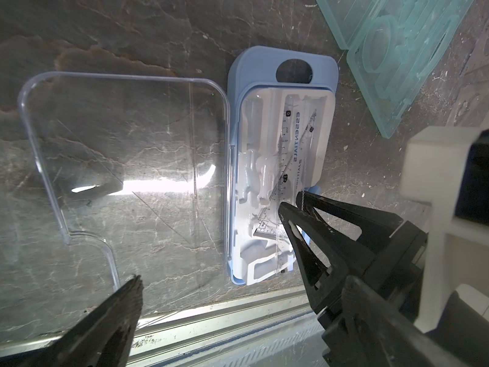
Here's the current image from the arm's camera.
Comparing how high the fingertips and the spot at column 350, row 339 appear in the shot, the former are higher.
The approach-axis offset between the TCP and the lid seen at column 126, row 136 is 0.06 meters.
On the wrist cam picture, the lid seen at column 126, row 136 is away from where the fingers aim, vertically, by 0.05 meters up.
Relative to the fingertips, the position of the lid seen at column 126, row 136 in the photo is higher.
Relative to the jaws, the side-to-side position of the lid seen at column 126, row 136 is 0.07 meters left.
